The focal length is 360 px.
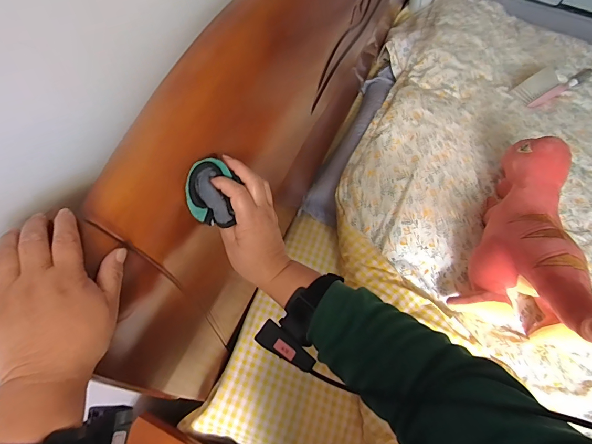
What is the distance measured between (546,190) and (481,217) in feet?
0.54

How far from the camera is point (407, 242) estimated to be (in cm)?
88.2

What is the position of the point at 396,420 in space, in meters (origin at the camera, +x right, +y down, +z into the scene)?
(0.094, 0.185, 0.335)

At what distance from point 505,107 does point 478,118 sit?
0.13m

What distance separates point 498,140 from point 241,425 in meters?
1.02

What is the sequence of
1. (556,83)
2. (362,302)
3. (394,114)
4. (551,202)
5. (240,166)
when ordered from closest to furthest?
(362,302), (240,166), (551,202), (394,114), (556,83)

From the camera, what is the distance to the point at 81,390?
0.26 metres

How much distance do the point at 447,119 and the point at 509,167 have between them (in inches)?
8.26

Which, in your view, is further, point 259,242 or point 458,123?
point 458,123

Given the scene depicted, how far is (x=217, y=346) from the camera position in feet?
2.45

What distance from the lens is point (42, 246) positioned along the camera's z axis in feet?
0.96

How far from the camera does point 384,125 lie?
0.97m

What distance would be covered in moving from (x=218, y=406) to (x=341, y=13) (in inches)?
31.04

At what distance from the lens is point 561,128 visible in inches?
43.80

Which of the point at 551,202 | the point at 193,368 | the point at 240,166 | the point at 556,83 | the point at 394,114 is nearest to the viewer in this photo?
the point at 240,166

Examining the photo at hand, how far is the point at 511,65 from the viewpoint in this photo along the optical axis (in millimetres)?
1244

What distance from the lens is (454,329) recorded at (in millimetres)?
774

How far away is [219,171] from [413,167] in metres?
0.68

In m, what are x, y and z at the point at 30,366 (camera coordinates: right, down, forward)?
(-0.191, 0.104, 0.254)

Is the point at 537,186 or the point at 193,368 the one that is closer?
the point at 193,368

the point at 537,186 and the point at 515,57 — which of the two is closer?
the point at 537,186

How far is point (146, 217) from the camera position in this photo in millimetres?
356

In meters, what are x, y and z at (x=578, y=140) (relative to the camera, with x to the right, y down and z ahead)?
(0.863, -0.249, 1.105)
